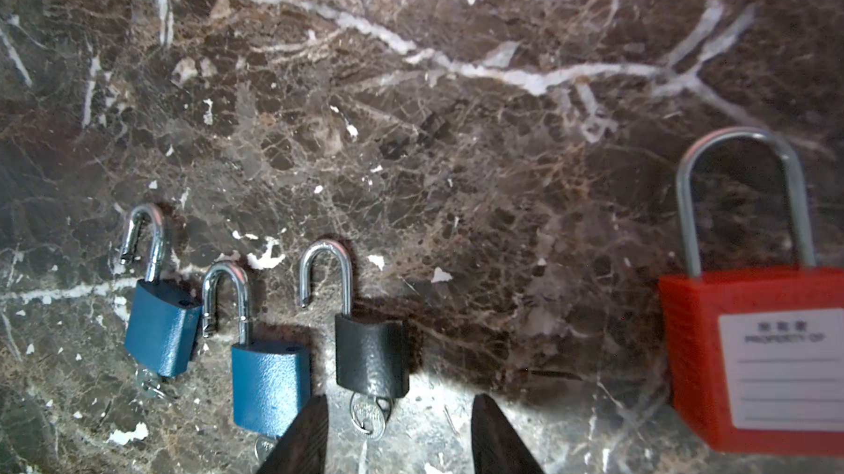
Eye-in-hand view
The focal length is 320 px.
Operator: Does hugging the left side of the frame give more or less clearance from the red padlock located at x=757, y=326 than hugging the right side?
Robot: more
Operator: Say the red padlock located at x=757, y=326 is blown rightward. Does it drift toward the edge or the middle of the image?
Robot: the edge
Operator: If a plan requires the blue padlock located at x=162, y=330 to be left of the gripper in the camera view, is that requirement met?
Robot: yes
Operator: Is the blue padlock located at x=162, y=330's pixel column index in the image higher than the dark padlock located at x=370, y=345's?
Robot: no
